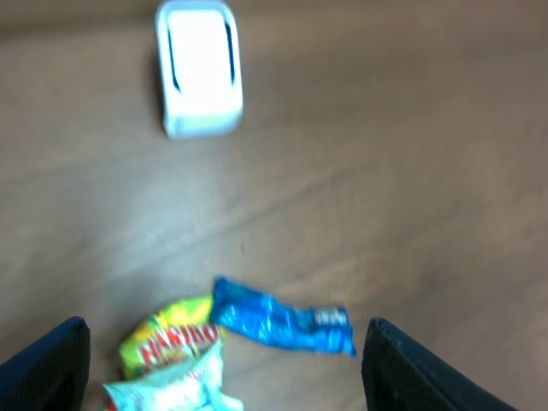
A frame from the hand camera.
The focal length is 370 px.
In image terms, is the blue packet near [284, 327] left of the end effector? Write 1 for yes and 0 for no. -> 0
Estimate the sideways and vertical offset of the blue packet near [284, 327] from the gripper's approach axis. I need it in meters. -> It's 0.071 m to the right and 0.236 m down.
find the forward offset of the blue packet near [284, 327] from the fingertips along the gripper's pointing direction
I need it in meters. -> The blue packet near [284, 327]: 0.248 m.
